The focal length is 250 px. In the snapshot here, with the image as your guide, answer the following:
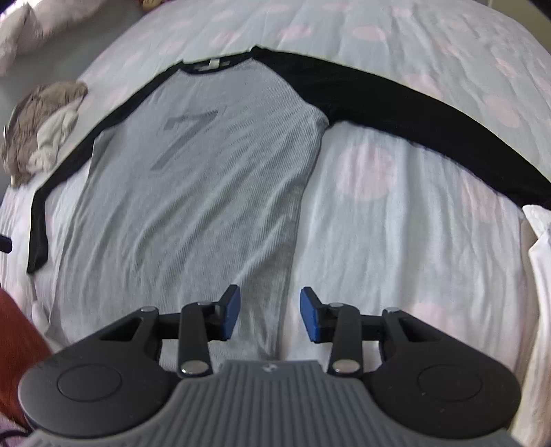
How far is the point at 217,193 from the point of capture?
0.28 metres

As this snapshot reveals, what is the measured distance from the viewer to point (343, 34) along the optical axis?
0.36 m

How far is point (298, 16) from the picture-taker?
42.5 centimetres

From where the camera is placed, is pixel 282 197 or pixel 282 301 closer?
pixel 282 301

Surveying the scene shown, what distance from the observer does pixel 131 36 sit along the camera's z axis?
2.177 feet

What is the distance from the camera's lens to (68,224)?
333 millimetres

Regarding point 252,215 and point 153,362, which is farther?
point 252,215

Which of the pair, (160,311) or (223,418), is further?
(160,311)

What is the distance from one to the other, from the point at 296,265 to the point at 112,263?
231 mm

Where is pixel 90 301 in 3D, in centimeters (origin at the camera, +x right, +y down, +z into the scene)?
(-24.0, 9.5, 27.2)

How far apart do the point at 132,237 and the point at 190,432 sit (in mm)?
301

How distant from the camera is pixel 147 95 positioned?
1.316ft

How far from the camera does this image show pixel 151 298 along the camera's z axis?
254mm

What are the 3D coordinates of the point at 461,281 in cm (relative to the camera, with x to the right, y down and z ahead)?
(18.4, 5.0, 19.5)

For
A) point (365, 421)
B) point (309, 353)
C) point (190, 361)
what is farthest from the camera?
point (309, 353)

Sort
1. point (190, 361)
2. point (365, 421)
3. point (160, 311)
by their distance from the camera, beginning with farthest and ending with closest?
point (160, 311), point (190, 361), point (365, 421)

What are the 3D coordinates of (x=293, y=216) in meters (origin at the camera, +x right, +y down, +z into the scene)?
(0.022, -0.014, 0.258)

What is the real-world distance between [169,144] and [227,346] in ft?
0.91

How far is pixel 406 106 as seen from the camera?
274 millimetres

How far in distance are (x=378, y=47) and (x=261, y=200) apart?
35.0 centimetres

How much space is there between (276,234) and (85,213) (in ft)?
1.01

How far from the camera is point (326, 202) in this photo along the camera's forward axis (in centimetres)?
25.7

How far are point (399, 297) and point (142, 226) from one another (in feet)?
0.97
